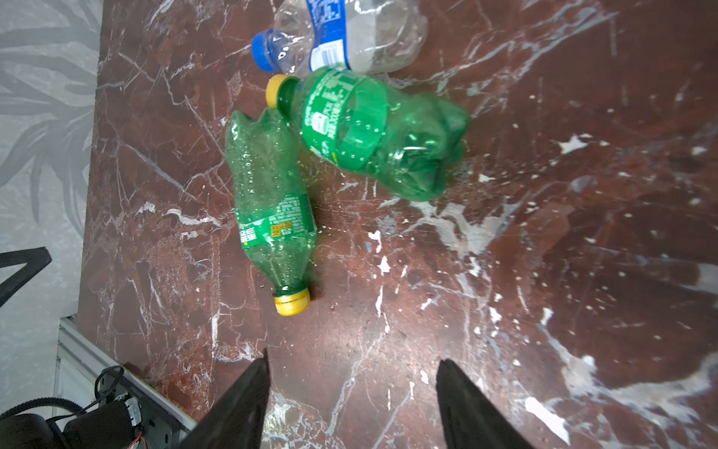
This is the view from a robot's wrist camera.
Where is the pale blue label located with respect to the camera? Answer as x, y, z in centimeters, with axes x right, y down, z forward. (-1.8, -12.4, 19.1)
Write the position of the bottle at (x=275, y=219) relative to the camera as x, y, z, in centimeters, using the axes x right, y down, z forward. (-5.7, -0.5, 19.3)
